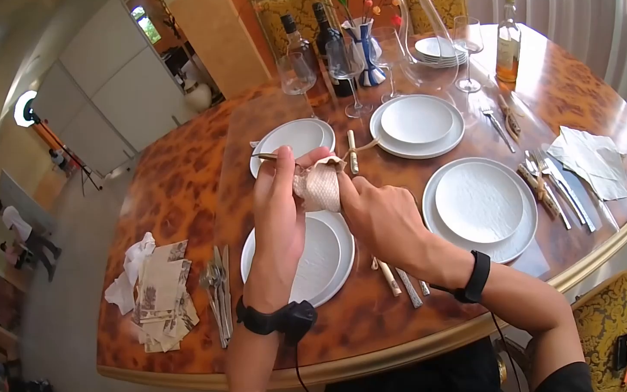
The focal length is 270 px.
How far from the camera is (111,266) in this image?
709 mm

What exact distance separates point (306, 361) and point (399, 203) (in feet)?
0.978

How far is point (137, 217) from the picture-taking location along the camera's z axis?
0.801 meters

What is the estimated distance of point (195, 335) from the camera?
470 mm

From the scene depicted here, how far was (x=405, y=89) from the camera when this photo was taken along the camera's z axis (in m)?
0.712

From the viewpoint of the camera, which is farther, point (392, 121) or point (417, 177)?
point (392, 121)

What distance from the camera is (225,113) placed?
96.4 centimetres

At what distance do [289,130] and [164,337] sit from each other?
23.89 inches

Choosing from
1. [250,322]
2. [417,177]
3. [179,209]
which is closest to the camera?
[250,322]

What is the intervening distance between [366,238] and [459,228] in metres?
0.221

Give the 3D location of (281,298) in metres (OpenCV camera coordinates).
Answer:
(-0.039, 0.121, 0.298)

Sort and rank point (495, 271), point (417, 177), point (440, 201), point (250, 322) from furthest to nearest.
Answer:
point (417, 177) > point (440, 201) > point (250, 322) > point (495, 271)

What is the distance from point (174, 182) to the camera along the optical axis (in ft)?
2.716

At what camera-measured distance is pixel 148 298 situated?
55.0 centimetres

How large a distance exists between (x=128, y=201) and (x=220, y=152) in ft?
1.647

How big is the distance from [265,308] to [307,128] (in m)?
0.490

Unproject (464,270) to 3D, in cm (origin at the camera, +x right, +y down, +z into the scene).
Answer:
(17.1, 8.3, 25.9)

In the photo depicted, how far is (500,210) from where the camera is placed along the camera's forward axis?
0.388 meters

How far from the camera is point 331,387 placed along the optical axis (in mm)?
520

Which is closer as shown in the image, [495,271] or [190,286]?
[495,271]

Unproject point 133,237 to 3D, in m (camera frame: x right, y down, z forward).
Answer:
(-0.614, 0.132, 0.743)

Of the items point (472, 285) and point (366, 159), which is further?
point (366, 159)

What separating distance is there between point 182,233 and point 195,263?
125 mm
